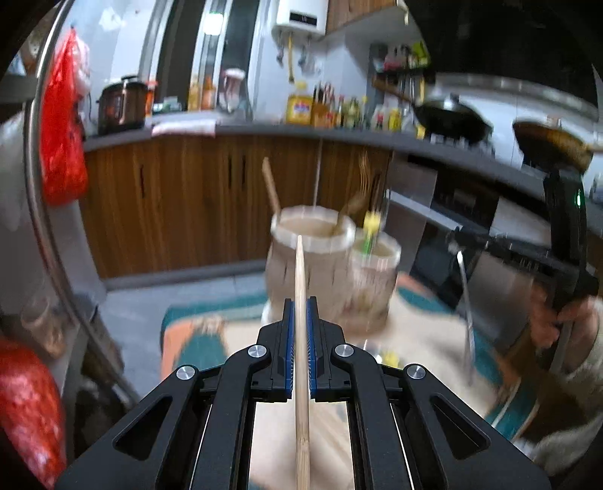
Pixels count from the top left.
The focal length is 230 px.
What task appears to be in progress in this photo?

Handling a thin wooden stick with a gripper

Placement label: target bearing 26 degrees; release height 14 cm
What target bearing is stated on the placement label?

26 degrees

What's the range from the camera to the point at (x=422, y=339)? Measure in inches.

11.4

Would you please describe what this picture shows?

The picture shows a kitchen seen from a gripper holding a thin wooden stick upright, with light-coloured containers of utensils on a table ahead, wooden cabinets behind them, and a hand holding another black device at the right.

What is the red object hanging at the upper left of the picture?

It is a red plastic bag.

